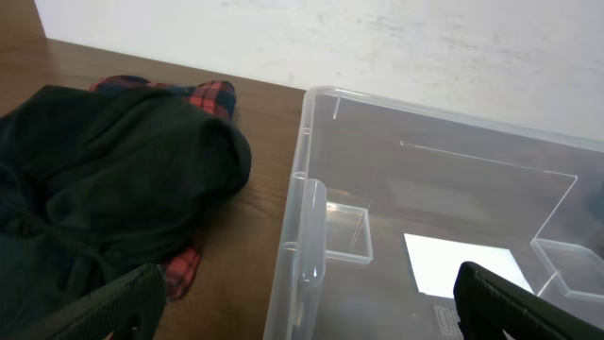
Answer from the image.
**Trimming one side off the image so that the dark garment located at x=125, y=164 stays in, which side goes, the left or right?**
right

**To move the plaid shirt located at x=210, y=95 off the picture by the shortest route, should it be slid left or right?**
left

